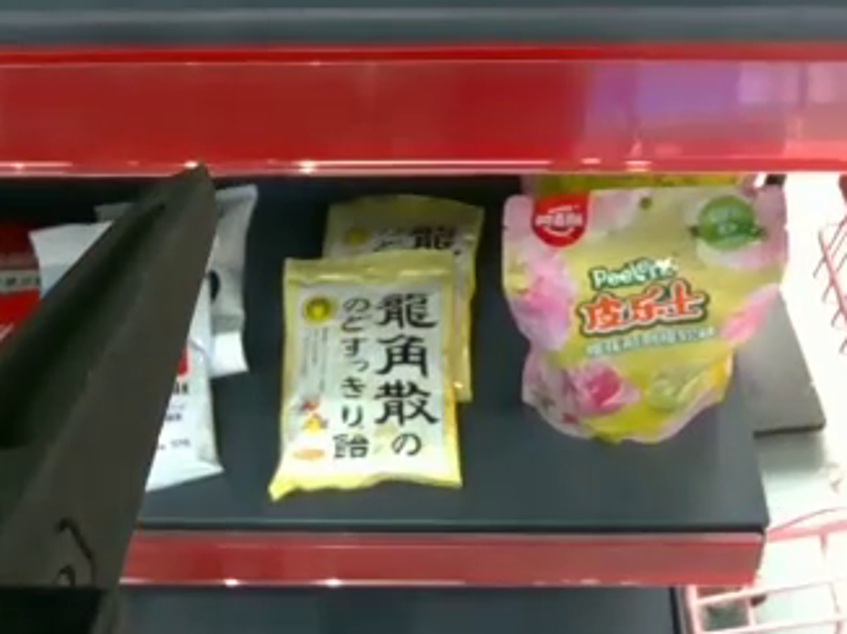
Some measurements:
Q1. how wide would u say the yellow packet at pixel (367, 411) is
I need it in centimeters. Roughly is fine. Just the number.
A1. 12

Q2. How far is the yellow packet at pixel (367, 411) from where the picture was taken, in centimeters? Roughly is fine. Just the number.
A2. 60

